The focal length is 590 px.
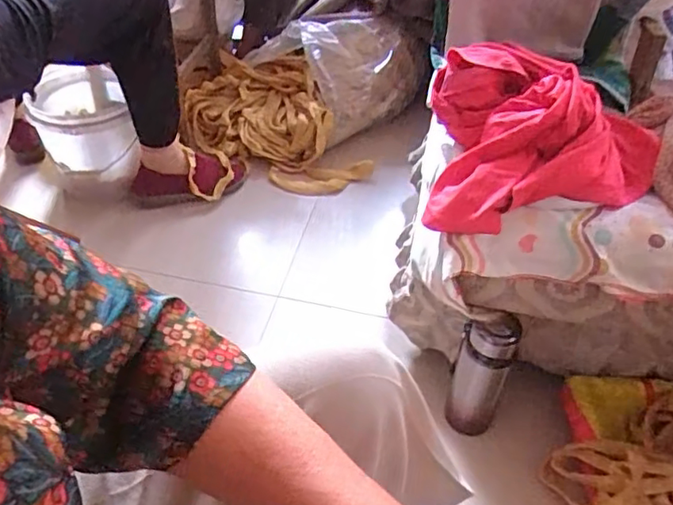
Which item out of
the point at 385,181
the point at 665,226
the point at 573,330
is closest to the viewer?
the point at 665,226

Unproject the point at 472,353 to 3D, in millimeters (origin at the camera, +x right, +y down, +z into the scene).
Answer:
(186, 137, 812)

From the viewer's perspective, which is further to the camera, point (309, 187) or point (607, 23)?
point (309, 187)

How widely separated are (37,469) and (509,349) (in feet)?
2.18

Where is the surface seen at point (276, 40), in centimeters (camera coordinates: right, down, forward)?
(-15.9, -56.0, 155.2)

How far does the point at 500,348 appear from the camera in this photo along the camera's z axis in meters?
0.79

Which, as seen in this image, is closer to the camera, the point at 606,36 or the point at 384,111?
the point at 606,36

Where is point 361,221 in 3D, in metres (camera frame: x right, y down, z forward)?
(0.058, -0.071, 1.350)

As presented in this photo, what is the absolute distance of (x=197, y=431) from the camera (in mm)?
312

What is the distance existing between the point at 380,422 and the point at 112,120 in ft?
3.12

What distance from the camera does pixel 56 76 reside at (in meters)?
1.24

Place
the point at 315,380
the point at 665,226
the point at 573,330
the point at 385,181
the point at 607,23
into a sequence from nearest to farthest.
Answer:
the point at 315,380, the point at 665,226, the point at 607,23, the point at 573,330, the point at 385,181

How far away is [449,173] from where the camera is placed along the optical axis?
69.2cm

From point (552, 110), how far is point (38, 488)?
607 millimetres

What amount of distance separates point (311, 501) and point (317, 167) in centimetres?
112.6

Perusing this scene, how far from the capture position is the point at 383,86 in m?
1.49

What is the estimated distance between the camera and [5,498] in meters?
0.20

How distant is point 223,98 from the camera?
1492 millimetres

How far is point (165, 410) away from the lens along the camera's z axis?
31.2 cm

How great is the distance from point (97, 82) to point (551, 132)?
1054 millimetres

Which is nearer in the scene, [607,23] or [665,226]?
[665,226]

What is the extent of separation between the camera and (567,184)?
0.66m

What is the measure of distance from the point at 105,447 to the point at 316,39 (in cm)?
132.6
